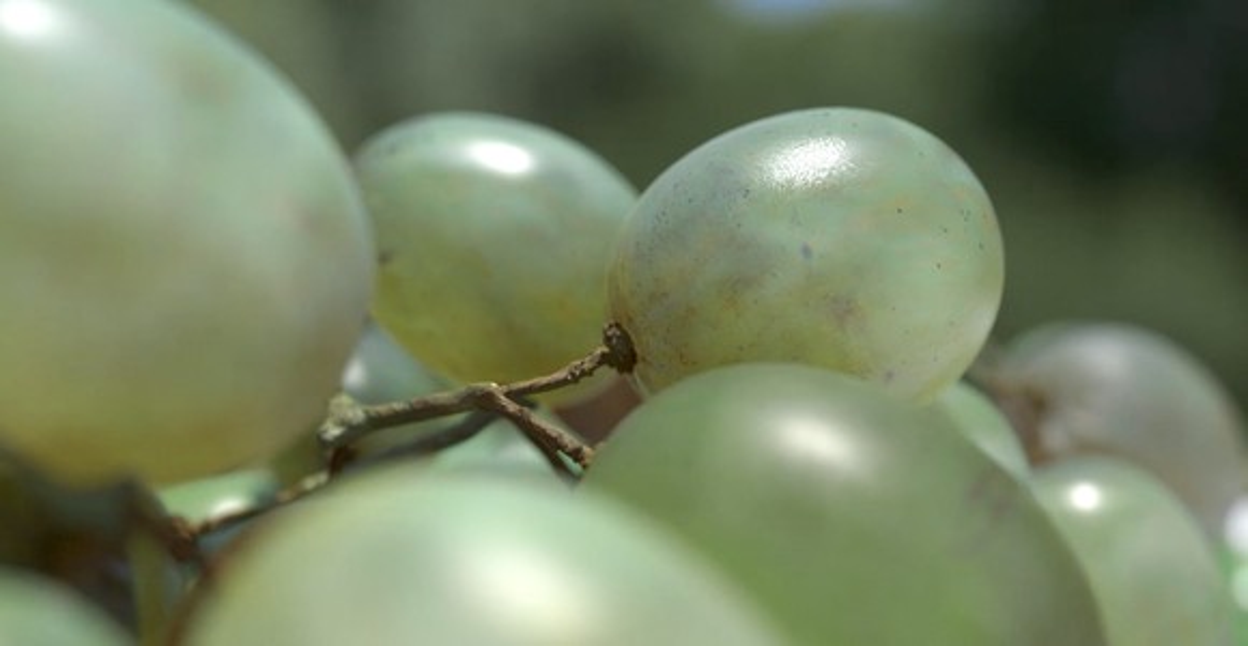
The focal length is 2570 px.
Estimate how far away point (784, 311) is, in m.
0.139
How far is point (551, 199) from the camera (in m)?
0.163
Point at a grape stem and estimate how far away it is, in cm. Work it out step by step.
Position in the image: (489, 401)
Edge pixels: (319, 433), (631, 371)
Apparent span = √((631 - 319)² + (433 - 371)²) = 318 px
Actual span ≈ 1.7 cm
Depth = focal length × actual span / apparent span = 2570 × 1.7 / 318 = 13.7 cm
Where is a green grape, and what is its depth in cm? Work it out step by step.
Position in the image: (812, 255)
Edge pixels: (614, 263), (997, 246)
Apparent span = √((997 - 614)² + (263 - 246)²) = 383 px
Actual span ≈ 2.1 cm
Depth = focal length × actual span / apparent span = 2570 × 2.1 / 383 = 14.1 cm
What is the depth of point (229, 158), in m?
0.108
